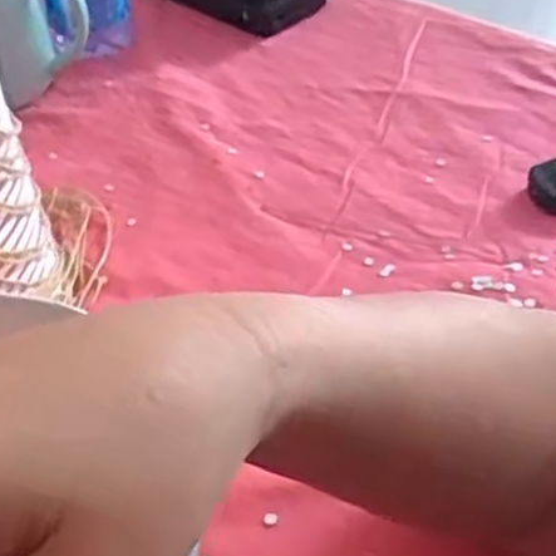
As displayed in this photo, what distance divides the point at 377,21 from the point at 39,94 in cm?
26.3

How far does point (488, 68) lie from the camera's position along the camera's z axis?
65.6 centimetres

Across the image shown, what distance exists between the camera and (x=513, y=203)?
0.54 m

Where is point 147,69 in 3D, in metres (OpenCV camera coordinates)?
(-0.093, -0.149, 0.649)

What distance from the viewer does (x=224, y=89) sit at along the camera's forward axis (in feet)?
2.11

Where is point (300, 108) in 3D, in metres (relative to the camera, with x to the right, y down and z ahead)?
(0.015, -0.117, 0.631)

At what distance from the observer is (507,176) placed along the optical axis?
0.57 m

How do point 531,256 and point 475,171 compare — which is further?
point 475,171

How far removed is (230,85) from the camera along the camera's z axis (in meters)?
0.65

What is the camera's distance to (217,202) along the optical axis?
0.55m

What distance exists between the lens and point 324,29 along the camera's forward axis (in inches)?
27.61

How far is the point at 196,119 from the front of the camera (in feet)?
2.00

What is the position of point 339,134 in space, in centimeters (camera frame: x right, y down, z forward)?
(4.0, -9.3, 60.1)

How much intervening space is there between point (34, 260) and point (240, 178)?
0.546 ft

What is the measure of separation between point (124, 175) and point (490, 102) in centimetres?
24.9

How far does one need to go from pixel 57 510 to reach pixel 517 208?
0.42m

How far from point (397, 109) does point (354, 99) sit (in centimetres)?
3.2

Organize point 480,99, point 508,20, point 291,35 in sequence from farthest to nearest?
point 508,20 → point 291,35 → point 480,99

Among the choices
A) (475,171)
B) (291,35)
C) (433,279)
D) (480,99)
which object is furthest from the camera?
(291,35)

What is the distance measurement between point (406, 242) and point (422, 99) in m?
0.15

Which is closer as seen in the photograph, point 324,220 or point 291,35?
point 324,220

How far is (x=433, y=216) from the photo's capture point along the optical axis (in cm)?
53.4
